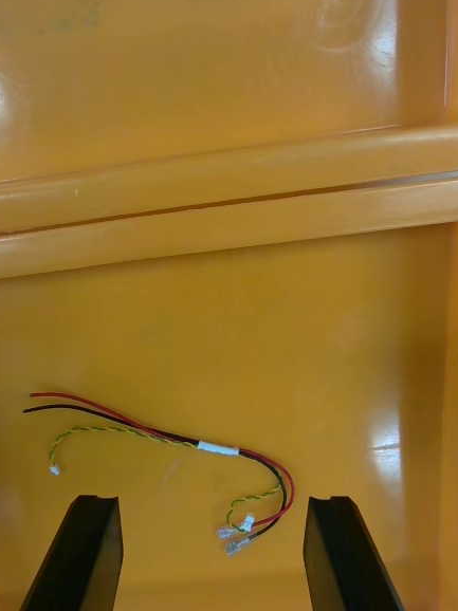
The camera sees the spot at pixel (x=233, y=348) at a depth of 22.9 cm.
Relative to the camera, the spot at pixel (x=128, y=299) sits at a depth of 22.0 cm.
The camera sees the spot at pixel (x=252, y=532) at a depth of 26.6 cm.
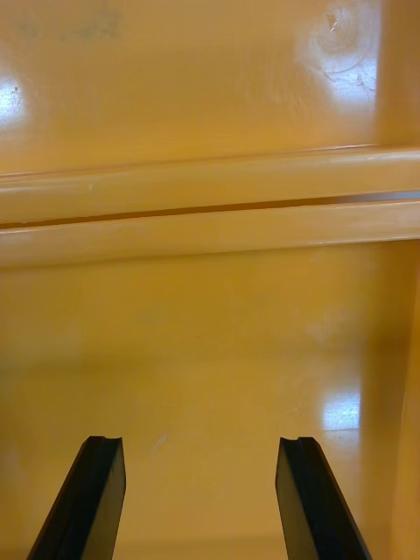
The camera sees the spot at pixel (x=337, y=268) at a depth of 19.9 cm.
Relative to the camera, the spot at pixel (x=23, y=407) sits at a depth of 22.4 cm.
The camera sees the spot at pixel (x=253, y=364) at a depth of 21.6 cm.
